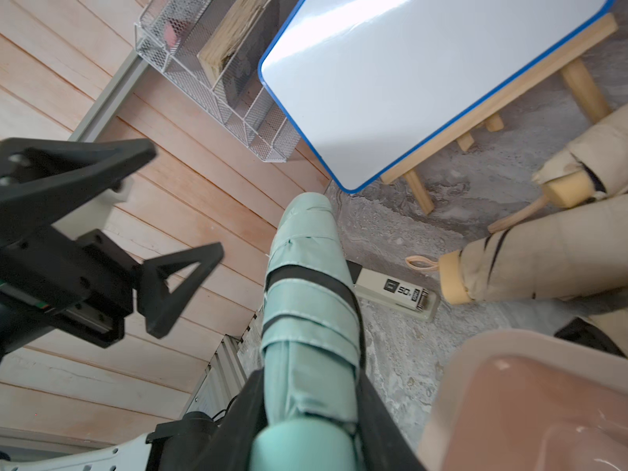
Question: How far do you reckon the point at column 389, row 263 is from the counter near column 399, row 362?
Answer: The point at column 389, row 263 and the counter near column 399, row 362 are 12.9 centimeters apart.

Question: What is the depth value of the stapler near column 396, row 291?
Answer: The camera is separated from the stapler near column 396, row 291 by 31.0 centimeters.

Question: Can you tell if the point at column 135, row 360 is closer to the camera than the counter near column 399, row 362? (Y/N)
Answer: N

